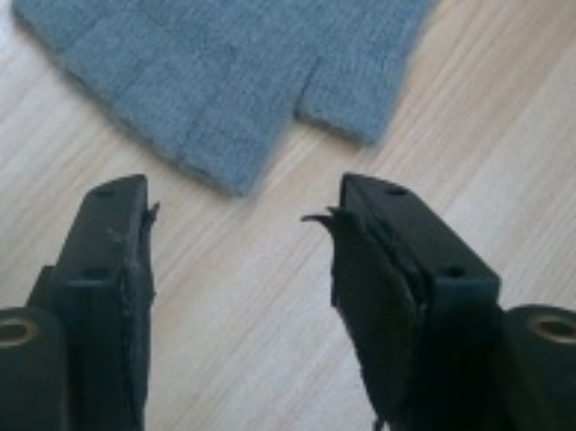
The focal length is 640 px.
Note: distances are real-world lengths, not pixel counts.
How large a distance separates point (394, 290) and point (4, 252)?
130 mm

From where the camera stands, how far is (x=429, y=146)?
0.739 feet

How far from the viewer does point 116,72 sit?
0.620 ft

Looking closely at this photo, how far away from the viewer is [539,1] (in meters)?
0.25

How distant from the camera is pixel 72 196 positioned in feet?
0.61

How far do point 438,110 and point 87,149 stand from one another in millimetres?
119

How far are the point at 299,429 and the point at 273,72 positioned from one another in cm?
11.0

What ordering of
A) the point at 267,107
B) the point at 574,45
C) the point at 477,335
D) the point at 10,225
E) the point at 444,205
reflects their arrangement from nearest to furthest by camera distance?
the point at 477,335 → the point at 10,225 → the point at 267,107 → the point at 444,205 → the point at 574,45

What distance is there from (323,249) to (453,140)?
0.203 ft

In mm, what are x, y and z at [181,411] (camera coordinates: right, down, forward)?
(-31, 57, 181)

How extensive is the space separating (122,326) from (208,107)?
0.409 ft

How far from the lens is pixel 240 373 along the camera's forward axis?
189 millimetres

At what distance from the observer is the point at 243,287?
0.20 m

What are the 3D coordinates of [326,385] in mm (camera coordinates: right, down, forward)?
(11, 52, 197)

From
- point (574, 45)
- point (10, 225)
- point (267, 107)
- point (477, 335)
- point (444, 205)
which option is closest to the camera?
point (477, 335)

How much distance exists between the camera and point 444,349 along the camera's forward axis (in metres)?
0.08

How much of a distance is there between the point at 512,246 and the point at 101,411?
0.18 meters

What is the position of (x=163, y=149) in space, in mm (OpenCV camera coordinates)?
(-37, -20, 188)

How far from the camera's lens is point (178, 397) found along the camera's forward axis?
0.18 meters

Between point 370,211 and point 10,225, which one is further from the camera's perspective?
point 10,225

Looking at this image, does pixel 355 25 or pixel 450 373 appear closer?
pixel 450 373

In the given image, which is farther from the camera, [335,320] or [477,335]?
[335,320]

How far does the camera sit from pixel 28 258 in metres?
0.18
